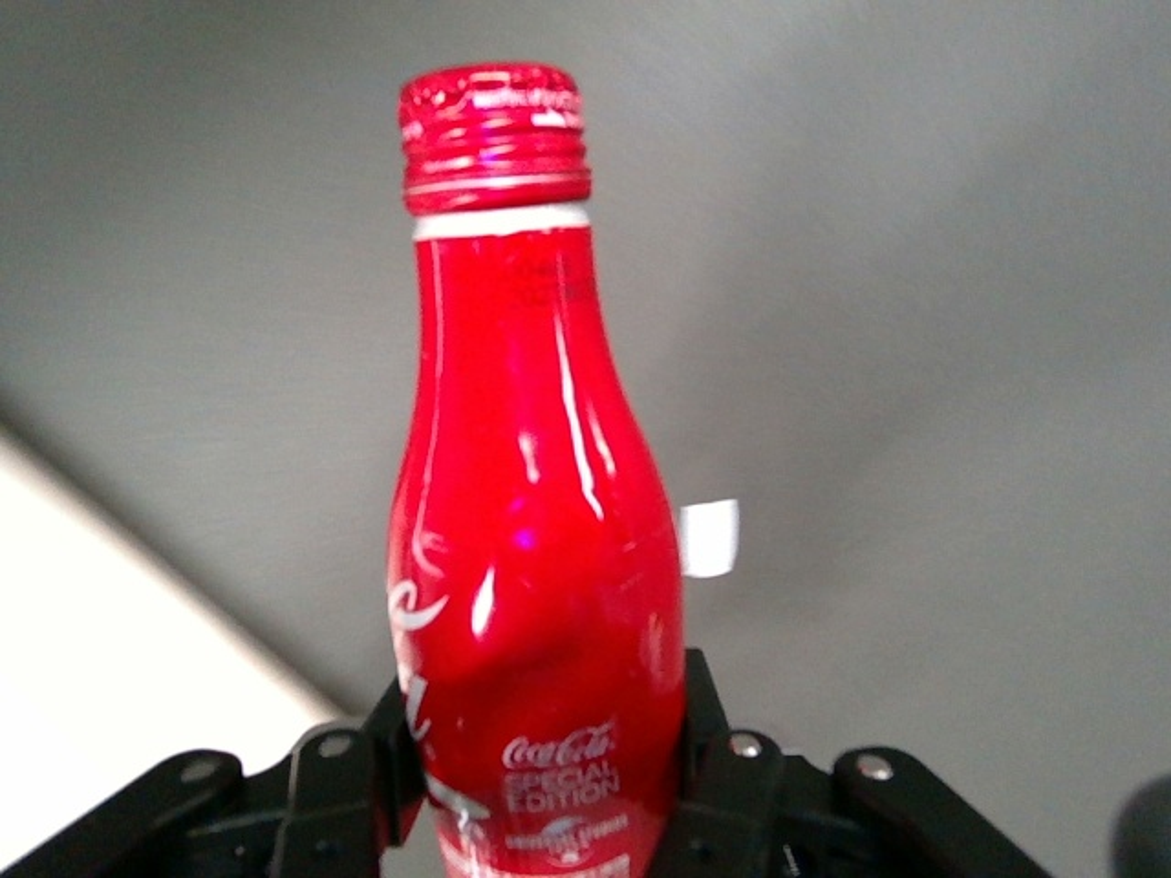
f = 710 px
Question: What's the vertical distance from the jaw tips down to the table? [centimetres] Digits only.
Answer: 10.3

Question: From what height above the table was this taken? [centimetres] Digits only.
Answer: 24.3

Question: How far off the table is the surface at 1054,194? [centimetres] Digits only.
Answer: 0.0

